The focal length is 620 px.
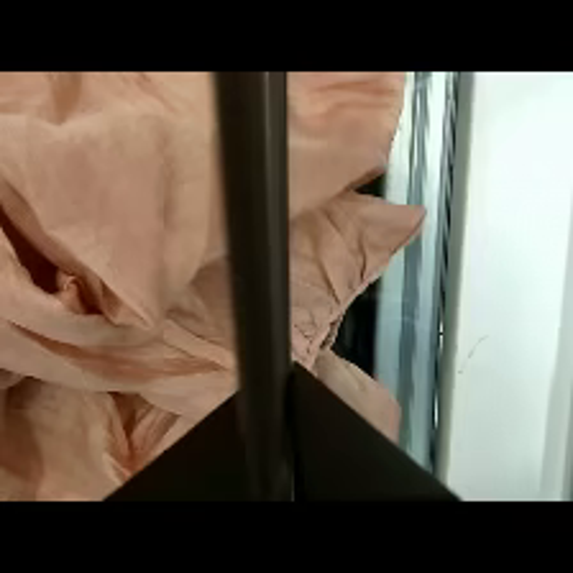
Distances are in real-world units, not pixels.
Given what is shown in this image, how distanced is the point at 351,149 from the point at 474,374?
0.566ft

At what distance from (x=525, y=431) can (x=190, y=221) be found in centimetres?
25.7

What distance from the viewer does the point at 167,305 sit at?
0.201 m

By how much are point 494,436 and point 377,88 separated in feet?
0.697

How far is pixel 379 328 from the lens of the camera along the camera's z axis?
1.085ft

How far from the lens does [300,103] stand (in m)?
0.237

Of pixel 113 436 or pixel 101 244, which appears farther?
pixel 113 436

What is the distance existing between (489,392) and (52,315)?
25.2 cm

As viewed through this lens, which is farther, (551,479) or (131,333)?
(551,479)

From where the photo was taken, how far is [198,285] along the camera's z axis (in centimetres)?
22.3

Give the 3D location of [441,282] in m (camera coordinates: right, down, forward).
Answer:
(0.094, -0.008, 0.332)

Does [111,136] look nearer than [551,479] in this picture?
Yes

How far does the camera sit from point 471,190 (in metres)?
0.325

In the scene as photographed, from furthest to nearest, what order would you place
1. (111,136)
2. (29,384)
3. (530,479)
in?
(530,479)
(29,384)
(111,136)

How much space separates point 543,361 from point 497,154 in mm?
120

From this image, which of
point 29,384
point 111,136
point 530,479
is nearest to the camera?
point 111,136

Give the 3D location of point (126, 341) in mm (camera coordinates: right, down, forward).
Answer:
(-49, 16, 214)

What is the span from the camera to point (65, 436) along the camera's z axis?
26.2 cm

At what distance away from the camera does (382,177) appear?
317 millimetres

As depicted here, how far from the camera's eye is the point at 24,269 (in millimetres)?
187

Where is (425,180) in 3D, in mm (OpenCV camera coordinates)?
(83, -61, 321)

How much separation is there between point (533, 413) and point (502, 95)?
17.8 cm

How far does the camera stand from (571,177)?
1.095ft
